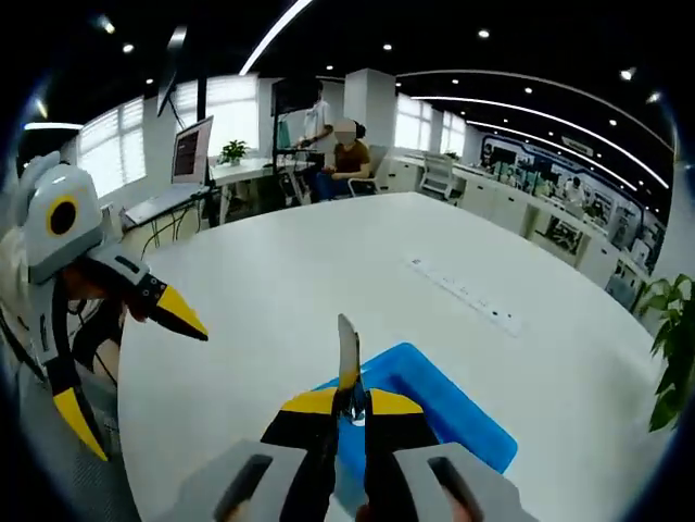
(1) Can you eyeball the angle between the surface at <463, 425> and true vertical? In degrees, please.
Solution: 10
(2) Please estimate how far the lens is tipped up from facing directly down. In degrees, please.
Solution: 59
